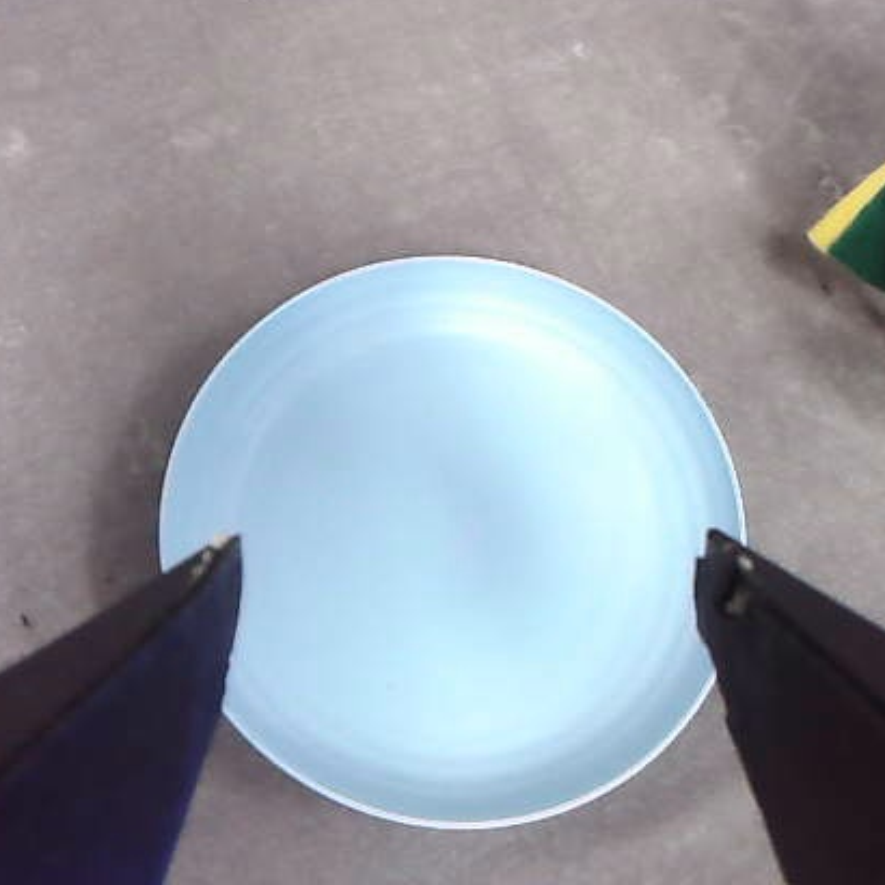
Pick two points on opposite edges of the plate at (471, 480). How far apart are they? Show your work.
Actual size ~ 20.2 cm
Edge pixels: (390, 817), (502, 265)
Size in pixels = sqrt((502 - 390)**2 + (817 - 265)**2) = 563 px
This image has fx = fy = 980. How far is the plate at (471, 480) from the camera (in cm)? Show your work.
Distance from the camera = focal length * actual size / size in pixels = 980 * 20.2 / 563 = 35.2 cm
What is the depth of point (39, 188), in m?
0.403
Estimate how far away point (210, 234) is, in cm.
40.3
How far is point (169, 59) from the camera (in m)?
0.440
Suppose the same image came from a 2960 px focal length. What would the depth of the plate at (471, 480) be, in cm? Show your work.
Distance from the camera = focal length * actual size / size in pixels = 2960 * 20.2 / 563 = 106.2 cm
